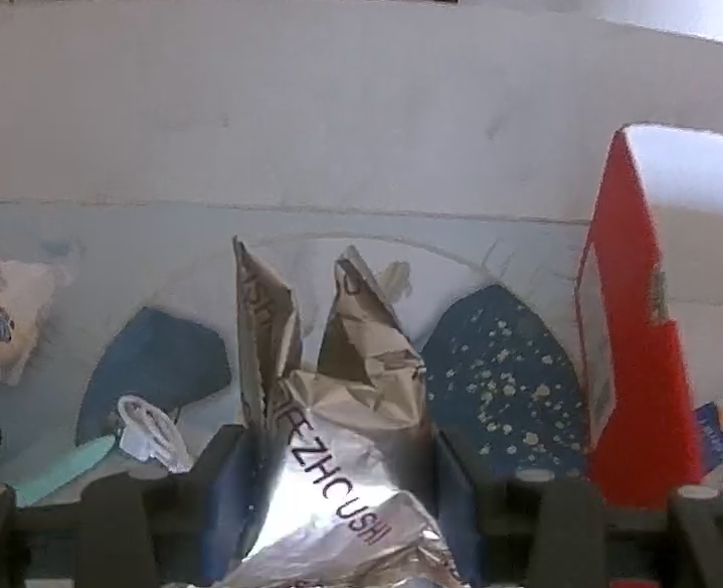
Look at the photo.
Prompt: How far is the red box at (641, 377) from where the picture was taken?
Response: 271 millimeters

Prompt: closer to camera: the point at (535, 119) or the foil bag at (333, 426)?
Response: the foil bag at (333, 426)

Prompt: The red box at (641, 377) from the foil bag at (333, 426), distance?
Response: 180 millimeters

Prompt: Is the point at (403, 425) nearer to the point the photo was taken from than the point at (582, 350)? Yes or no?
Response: yes

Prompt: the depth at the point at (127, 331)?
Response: 388 millimeters

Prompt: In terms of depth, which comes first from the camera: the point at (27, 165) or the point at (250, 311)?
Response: the point at (250, 311)

